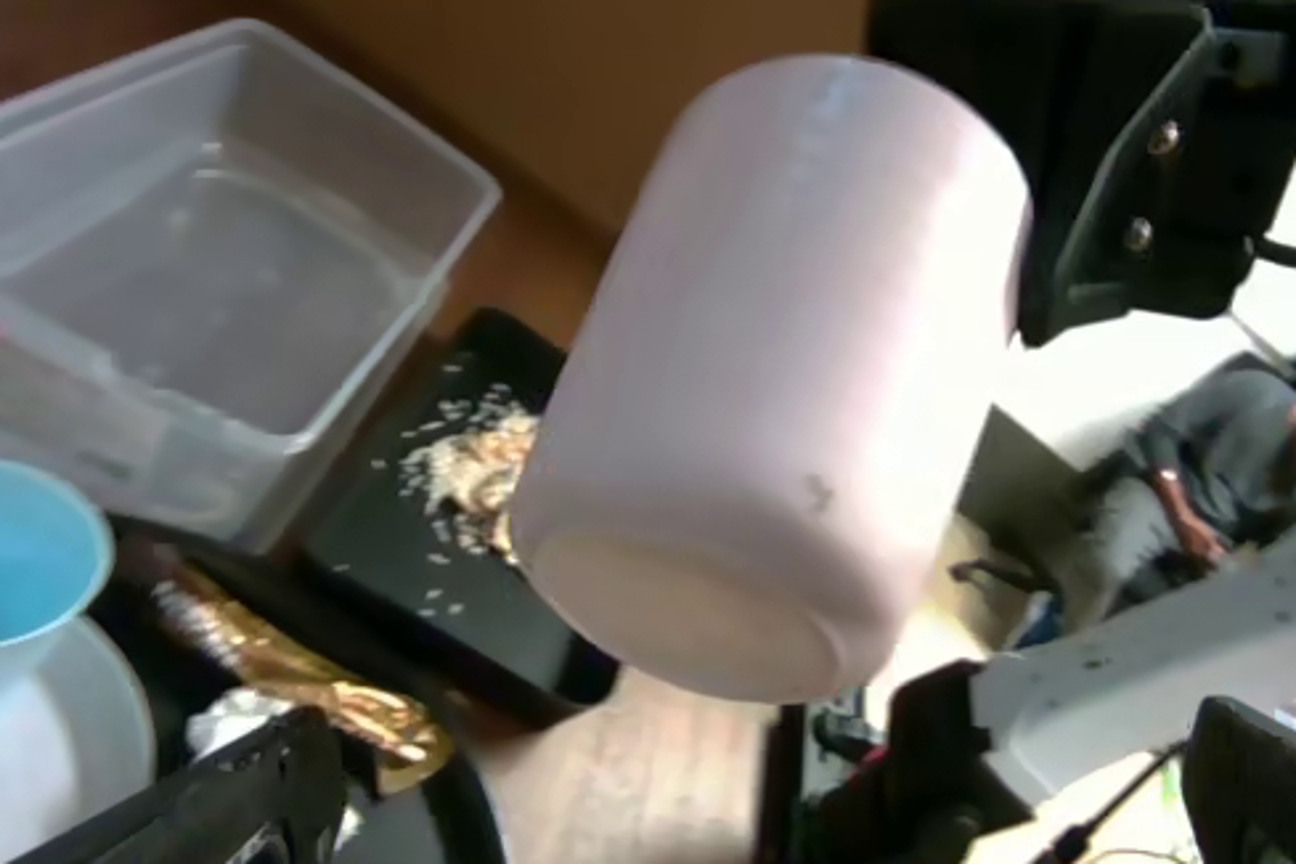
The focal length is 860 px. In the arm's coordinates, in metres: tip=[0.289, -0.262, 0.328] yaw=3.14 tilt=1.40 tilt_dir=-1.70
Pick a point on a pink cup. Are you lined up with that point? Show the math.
Pink cup: pixel (767, 417)
Spot straight below the gripper: below the image
Offset right in the image ≈ -0.012 m
Offset up in the image ≈ 0.033 m
Image right, in the arm's axes = (cos(yaw), sin(yaw)) = (cos(3.14), sin(3.14)) = (-1.000, 0.002)
Image up, in the arm's axes = (-sin(yaw), cos(yaw)) = (-0.002, -1.000)
Move = offset right * image right + offset up * image up = -0.012 * (-1.000, 0.002) + 0.033 * (-0.002, -1.000) = (0.012, -0.033) m
Goal = tip + move = (0.289, -0.262) + (0.012, -0.033) = (0.301, -0.295) m
Distance to move = sqrt(0.012^2 + (-0.033)^2) = 0.035 m
Lined up (within 0.02 m)? 0.035 >= 0.02, so no
